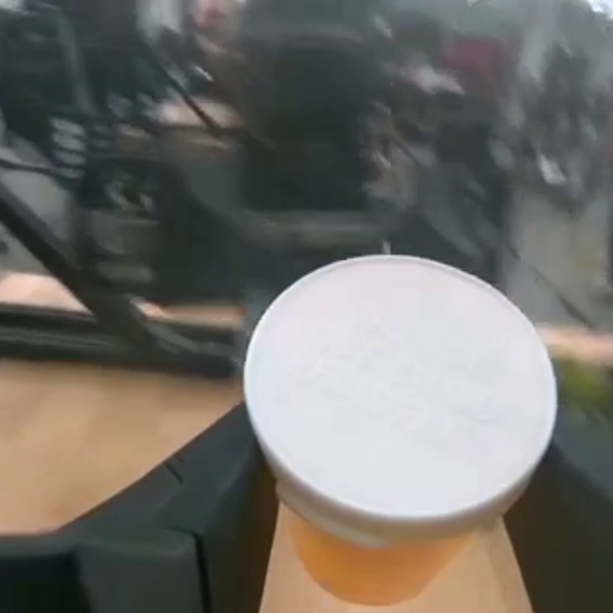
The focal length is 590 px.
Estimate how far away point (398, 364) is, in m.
0.085
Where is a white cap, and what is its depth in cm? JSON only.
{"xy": [402, 387], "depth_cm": 8.3}
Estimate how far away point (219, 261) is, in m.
0.220
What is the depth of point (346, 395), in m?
0.082
